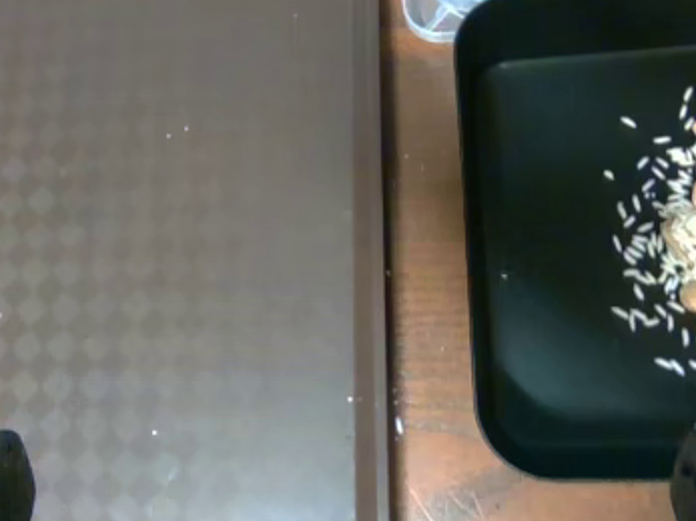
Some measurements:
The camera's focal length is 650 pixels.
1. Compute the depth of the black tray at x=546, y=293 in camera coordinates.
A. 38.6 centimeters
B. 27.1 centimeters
B. 27.1 centimeters
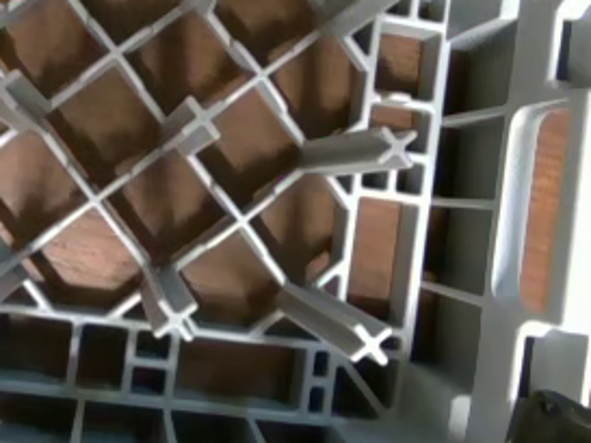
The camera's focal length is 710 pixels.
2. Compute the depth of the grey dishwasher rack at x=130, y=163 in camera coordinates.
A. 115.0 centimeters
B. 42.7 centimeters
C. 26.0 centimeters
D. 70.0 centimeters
C. 26.0 centimeters
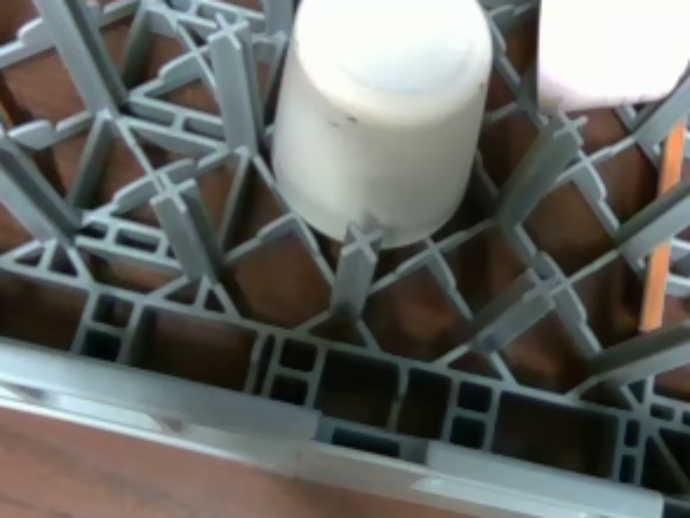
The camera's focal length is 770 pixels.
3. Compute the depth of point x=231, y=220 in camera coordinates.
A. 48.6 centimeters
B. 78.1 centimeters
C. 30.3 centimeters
C. 30.3 centimeters
